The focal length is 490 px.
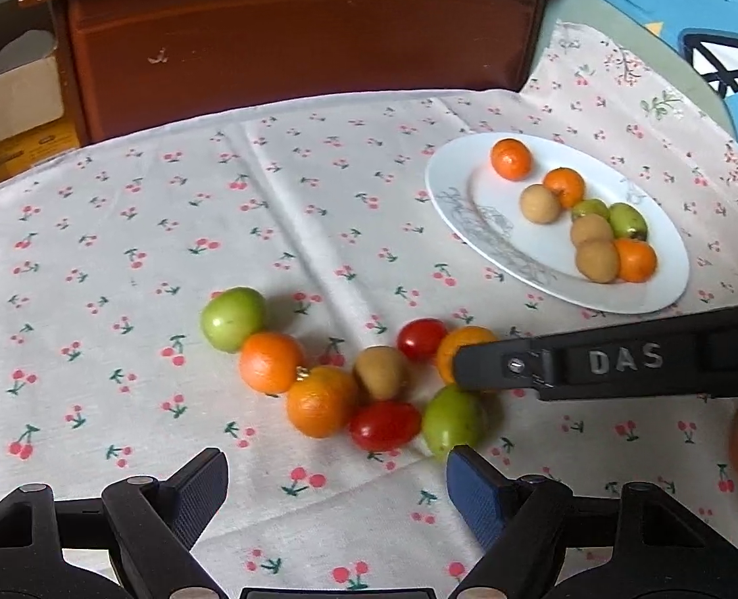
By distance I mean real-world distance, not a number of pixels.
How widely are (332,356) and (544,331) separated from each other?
0.118m

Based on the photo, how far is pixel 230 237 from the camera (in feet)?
0.933

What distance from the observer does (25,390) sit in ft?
0.631

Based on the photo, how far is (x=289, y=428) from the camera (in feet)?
0.663

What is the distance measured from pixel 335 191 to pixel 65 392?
8.31 inches

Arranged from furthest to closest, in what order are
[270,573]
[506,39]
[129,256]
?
[506,39] → [129,256] → [270,573]

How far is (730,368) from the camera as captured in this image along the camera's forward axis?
0.287 feet

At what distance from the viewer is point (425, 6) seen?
38.2cm

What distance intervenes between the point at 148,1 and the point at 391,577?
378mm

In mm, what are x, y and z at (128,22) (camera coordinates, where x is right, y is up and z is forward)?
(-168, 205, 282)

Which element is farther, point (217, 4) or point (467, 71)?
point (467, 71)

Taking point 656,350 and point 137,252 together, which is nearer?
point 656,350

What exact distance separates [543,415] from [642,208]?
233 millimetres

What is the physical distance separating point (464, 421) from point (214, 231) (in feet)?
0.615

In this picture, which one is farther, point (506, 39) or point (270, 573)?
point (506, 39)

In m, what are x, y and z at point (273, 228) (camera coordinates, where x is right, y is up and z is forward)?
(-0.058, 0.044, 0.293)

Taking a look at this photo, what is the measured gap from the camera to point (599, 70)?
1.335ft

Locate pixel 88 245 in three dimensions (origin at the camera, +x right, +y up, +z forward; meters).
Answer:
(-0.172, 0.036, 0.267)

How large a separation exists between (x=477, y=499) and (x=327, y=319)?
5.86 inches

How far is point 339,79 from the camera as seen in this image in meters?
0.407

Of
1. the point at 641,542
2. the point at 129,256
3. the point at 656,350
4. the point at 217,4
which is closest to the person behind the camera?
the point at 641,542

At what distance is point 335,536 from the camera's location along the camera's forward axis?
171mm

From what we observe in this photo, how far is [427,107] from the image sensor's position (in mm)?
437
